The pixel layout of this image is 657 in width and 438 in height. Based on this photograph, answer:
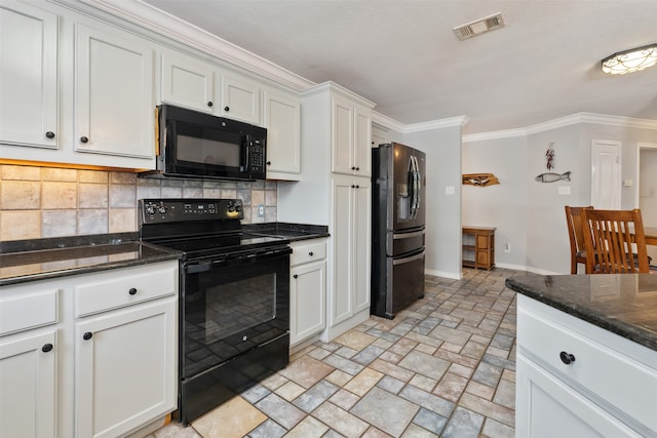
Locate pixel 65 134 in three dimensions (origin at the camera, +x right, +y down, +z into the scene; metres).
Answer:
(-1.28, -0.41, 1.46)

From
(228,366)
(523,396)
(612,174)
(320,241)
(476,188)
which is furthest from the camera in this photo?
(476,188)

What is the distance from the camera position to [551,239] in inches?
182

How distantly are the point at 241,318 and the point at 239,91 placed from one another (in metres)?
1.58

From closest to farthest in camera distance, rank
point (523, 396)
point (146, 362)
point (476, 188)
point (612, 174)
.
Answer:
point (523, 396), point (146, 362), point (612, 174), point (476, 188)

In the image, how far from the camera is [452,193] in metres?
4.48

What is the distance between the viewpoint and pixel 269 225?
2.79 m

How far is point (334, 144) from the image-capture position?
2.51m

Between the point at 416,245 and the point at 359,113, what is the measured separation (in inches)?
61.3

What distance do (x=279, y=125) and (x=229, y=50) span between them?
67 centimetres

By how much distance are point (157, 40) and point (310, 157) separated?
130 centimetres

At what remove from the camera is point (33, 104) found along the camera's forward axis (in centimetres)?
137

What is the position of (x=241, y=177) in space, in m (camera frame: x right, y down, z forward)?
(-0.63, -0.30, 2.17)

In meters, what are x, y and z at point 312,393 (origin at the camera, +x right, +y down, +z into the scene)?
(-0.10, 1.08, 1.85)

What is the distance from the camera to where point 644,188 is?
5184 millimetres

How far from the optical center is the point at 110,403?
135 cm

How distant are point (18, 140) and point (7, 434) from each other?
118 cm

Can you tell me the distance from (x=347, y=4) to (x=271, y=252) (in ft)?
5.36

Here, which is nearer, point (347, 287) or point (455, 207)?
point (347, 287)

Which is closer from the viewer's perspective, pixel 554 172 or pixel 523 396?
pixel 523 396

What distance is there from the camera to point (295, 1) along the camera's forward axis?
72.3 inches

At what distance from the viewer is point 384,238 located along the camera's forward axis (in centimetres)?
302

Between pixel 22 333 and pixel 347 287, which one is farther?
pixel 347 287
